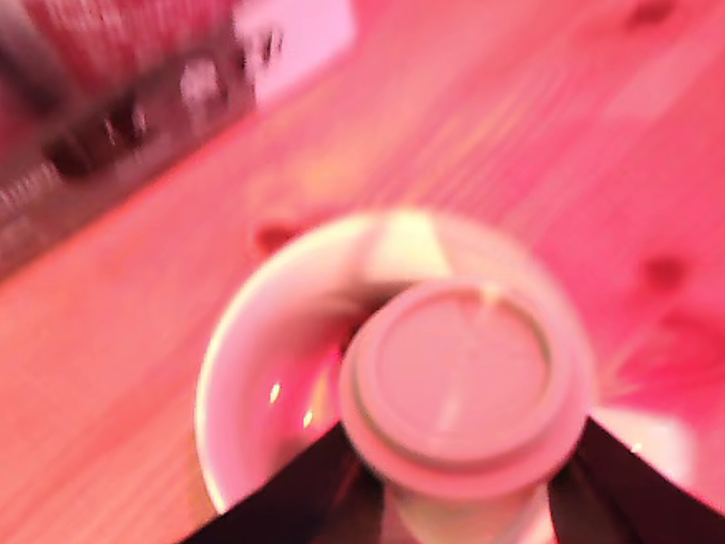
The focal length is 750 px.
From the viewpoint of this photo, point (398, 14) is 11 in away.
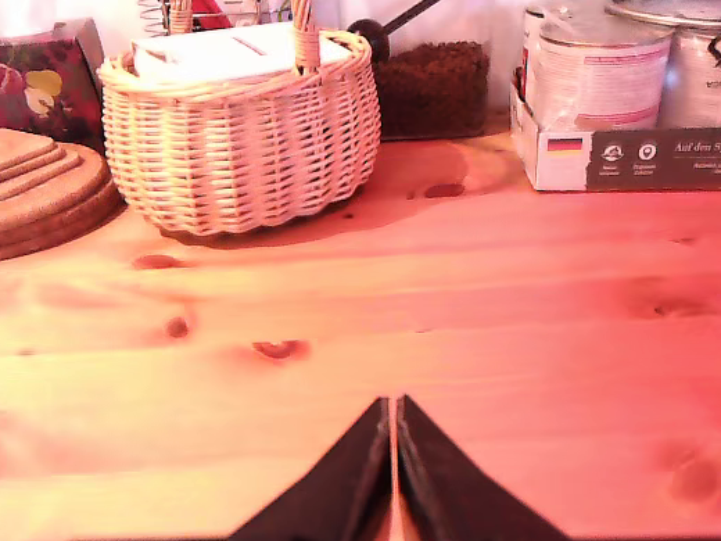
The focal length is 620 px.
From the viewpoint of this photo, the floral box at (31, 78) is 24 in away.
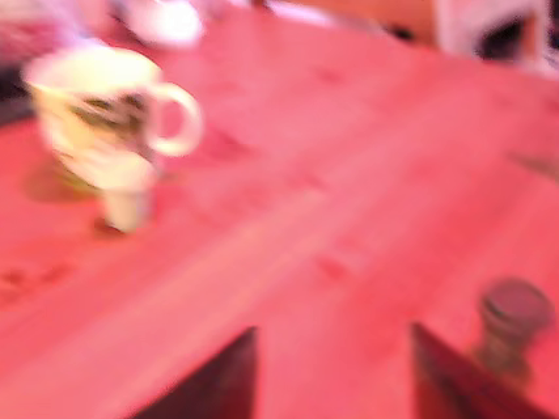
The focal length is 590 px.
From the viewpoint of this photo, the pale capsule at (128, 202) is 15 in away.
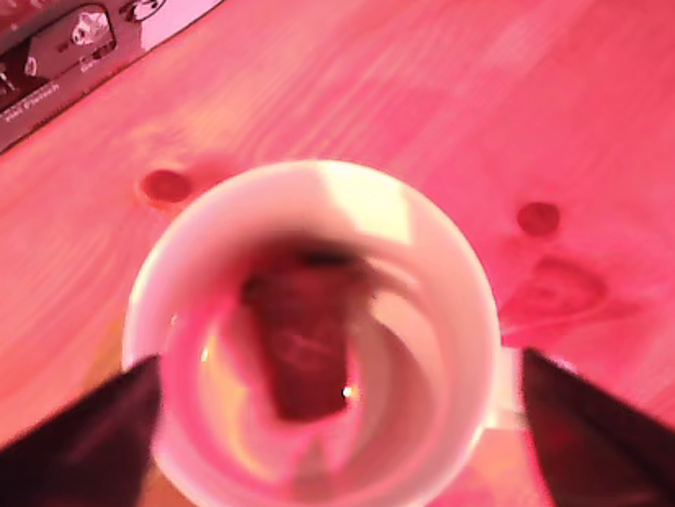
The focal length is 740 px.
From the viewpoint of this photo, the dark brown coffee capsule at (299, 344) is 9 in away.
